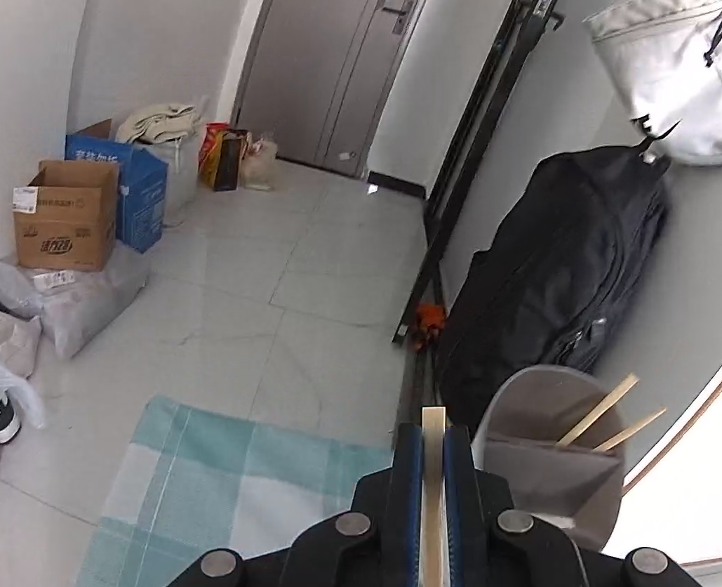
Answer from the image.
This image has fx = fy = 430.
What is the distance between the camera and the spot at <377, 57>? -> The spot at <377, 57> appears at a camera distance of 212.8 centimetres.
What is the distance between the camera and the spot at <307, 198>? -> The spot at <307, 198> appears at a camera distance of 202.2 centimetres.
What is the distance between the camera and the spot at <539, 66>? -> The spot at <539, 66> appears at a camera distance of 107.0 centimetres.
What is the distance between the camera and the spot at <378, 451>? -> The spot at <378, 451> appears at a camera distance of 38.6 centimetres.
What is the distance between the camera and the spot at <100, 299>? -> The spot at <100, 299> appears at a camera distance of 92.0 centimetres.
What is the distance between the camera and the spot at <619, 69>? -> The spot at <619, 69> appears at a camera distance of 34.2 centimetres.
